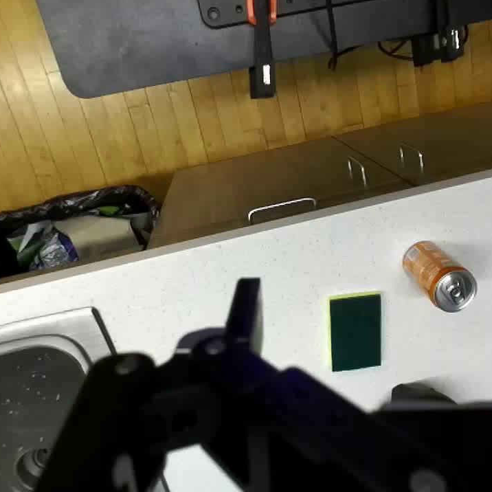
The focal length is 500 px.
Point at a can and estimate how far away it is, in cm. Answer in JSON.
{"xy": [443, 277], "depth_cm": 59.3}
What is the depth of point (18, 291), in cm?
61.4
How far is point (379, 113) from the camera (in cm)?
150.1
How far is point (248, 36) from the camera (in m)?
0.52
